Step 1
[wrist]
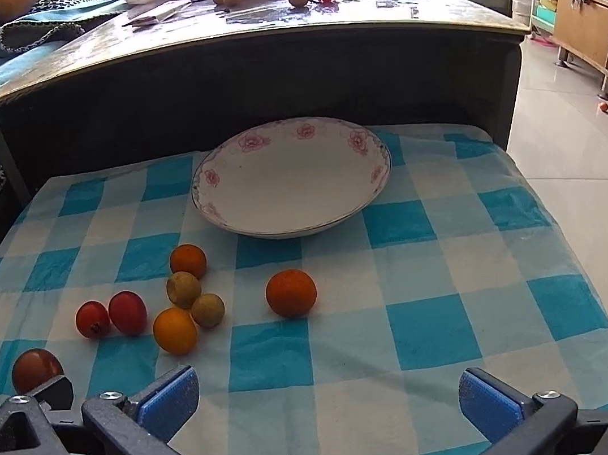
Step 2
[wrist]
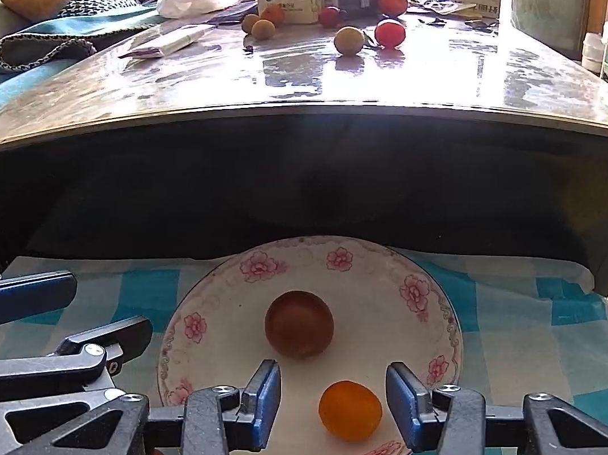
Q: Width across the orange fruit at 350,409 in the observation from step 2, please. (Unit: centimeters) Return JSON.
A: {"value_cm": 3.5}
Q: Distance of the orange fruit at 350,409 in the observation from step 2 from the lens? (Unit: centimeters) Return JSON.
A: {"value_cm": 21.3}
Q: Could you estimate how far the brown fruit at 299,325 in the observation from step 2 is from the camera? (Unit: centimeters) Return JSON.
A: {"value_cm": 24.9}
